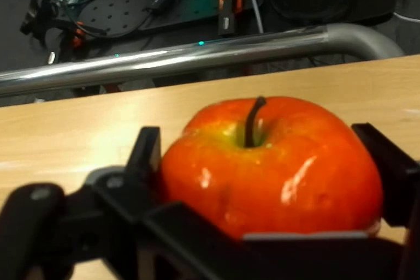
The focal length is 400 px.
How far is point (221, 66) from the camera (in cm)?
37.8
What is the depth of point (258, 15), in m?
0.519
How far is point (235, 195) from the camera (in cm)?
12.3
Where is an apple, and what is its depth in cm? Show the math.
Location: (278, 174)
Opposite edges: (161, 172), (373, 160)
Size in pixels = sqrt((373 - 161)^2 + (172 - 160)^2) = 212 px
Real size: about 7.0 cm
Depth = focal length * real size / size in pixels = 400 * 7.0 / 212 = 13.2 cm
